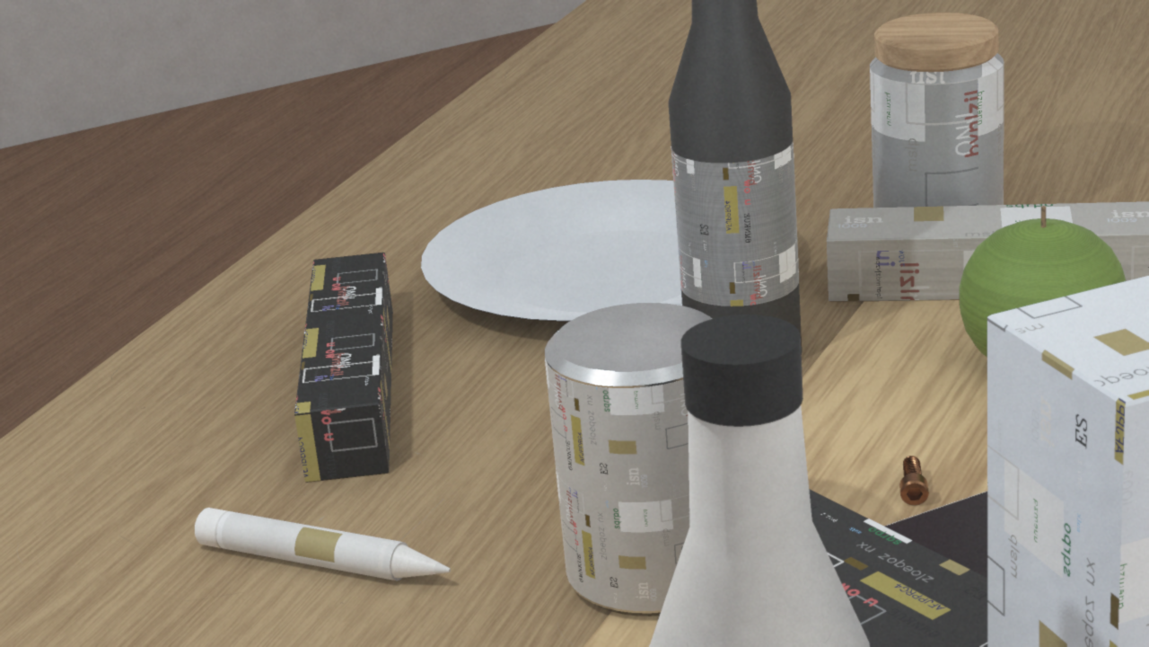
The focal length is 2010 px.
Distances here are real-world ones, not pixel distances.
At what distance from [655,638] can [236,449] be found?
488 mm

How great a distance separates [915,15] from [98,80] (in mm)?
2740

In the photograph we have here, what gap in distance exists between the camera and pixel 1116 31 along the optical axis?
1.496 m

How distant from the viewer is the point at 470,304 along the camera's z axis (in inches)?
42.49

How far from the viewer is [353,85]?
12.400 ft

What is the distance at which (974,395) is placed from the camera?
3.188 feet

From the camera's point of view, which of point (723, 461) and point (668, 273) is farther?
point (668, 273)

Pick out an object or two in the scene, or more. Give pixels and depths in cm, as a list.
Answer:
- bolt (913, 483): 87.5 cm
- jar (937, 112): 109.5 cm

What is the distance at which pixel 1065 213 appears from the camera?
3.536ft

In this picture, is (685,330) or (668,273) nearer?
(685,330)

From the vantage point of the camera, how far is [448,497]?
0.925 m

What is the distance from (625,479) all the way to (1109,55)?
2.604 feet

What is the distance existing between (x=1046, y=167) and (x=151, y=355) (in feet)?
1.826

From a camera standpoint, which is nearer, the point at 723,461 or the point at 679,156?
the point at 723,461

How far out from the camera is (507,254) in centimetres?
117.6

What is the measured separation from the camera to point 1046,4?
1577 millimetres

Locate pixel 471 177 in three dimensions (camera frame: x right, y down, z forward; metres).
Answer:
(-0.068, -0.096, 1.323)

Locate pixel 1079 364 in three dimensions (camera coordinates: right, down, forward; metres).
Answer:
(0.122, 0.010, 0.485)
